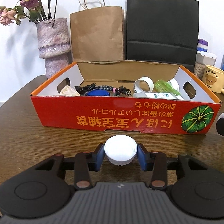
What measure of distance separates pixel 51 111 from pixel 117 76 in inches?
9.71

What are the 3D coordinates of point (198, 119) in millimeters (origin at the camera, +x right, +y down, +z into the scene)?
(139, 12, 175)

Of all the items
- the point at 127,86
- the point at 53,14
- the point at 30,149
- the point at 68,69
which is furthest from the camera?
the point at 53,14

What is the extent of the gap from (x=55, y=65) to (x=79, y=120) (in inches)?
13.55

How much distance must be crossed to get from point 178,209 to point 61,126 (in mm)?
225

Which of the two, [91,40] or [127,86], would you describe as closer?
[127,86]

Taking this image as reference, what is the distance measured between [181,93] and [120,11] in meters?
0.360

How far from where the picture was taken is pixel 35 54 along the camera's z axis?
519 millimetres

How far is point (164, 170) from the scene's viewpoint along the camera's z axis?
0.070m

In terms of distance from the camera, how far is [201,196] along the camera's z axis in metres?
0.039

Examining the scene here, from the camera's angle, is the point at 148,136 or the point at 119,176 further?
the point at 148,136

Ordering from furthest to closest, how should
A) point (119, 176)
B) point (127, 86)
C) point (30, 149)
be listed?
point (127, 86) → point (30, 149) → point (119, 176)

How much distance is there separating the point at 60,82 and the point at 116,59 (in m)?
0.239

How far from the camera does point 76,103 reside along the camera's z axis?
18.7 cm

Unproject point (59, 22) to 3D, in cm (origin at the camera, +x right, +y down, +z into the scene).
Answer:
(-19.6, -31.9, 35.3)

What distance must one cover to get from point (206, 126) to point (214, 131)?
1.73 inches

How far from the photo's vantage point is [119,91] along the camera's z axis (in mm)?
293

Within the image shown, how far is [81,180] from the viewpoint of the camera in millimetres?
63

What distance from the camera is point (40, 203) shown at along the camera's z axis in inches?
1.54

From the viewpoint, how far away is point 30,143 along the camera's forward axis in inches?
7.82

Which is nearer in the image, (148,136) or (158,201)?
(158,201)

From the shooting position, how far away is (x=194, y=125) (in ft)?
0.601

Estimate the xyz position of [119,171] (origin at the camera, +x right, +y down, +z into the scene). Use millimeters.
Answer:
(8, 79, 156)
